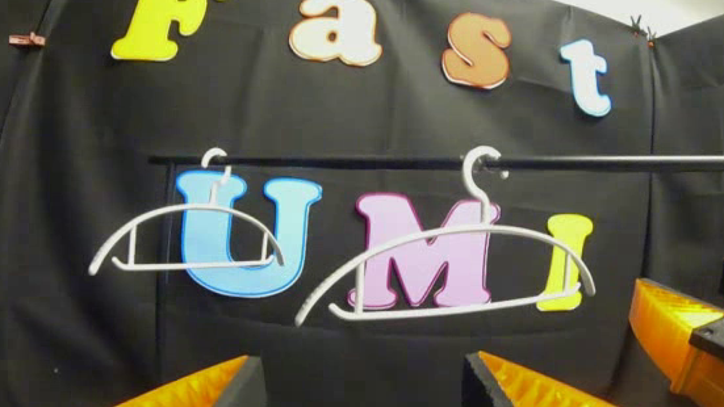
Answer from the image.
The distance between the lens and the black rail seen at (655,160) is 14.4 inches.
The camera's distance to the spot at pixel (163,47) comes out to 36.2 inches.
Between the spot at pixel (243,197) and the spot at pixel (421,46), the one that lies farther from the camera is the spot at pixel (421,46).
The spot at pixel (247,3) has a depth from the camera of 39.0 inches.
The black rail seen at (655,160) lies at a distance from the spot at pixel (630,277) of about 37.6 inches.
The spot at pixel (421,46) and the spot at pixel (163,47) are 27.6 inches apart.
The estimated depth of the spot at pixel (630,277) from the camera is 43.4 inches.
